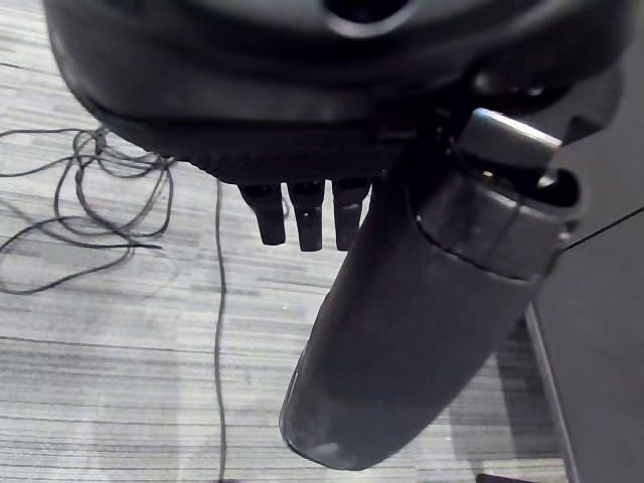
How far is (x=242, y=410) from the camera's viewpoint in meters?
0.591

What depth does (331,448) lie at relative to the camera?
8.5cm

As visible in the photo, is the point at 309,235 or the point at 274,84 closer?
the point at 274,84

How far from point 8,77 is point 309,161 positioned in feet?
3.876

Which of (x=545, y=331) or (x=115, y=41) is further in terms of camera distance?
(x=545, y=331)

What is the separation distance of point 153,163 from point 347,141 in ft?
2.892

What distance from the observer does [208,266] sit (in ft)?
2.291

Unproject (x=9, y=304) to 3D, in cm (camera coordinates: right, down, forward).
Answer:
(-59.5, 9.3, 54.6)

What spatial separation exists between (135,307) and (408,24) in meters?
0.720

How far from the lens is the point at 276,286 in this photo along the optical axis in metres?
0.724

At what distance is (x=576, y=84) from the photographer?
0.046m

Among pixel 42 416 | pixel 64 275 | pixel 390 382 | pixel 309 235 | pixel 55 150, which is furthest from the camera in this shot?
pixel 55 150

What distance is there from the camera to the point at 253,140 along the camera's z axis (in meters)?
0.060

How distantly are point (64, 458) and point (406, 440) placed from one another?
0.669m

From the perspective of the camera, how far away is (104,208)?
69.0 cm

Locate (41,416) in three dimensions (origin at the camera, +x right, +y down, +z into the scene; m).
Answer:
(-0.490, 0.270, 0.497)

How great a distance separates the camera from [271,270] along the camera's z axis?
0.740 meters

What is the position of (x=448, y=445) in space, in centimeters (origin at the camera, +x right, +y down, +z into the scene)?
(24.9, 42.7, 67.9)

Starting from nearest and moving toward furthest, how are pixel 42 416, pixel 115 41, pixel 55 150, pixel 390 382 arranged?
pixel 115 41 → pixel 390 382 → pixel 42 416 → pixel 55 150

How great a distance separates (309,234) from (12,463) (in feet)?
2.144

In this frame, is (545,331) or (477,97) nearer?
(477,97)

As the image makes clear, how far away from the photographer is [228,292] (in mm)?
685

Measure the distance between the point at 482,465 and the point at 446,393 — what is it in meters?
0.817
